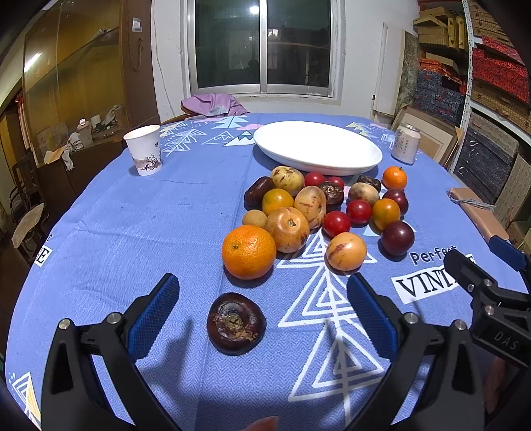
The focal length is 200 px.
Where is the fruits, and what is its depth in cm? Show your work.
Location: (319, 212)
Endpoints: (301, 189), (323, 219)
Span in the image = sqrt((323 - 301)^2 + (219 - 189)^2) = 37 px
True span ≈ 4.0 cm
Depth = focal length * true span / span in the image = 200 * 4.0 / 37 = 21.6 cm
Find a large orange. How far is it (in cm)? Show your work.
Location: (249, 252)
Endpoints: (246, 224), (251, 280)
Span in the image = sqrt((251 - 246)^2 + (280 - 224)^2) = 56 px
True span ≈ 4.6 cm
Depth = focal length * true span / span in the image = 200 * 4.6 / 56 = 16.4 cm
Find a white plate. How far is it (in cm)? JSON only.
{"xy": [317, 146], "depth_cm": 41.1}
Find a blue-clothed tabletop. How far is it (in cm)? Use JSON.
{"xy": [133, 232], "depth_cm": 21.7}
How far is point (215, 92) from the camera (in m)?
1.328
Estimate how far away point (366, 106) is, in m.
1.286
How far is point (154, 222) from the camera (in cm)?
23.3
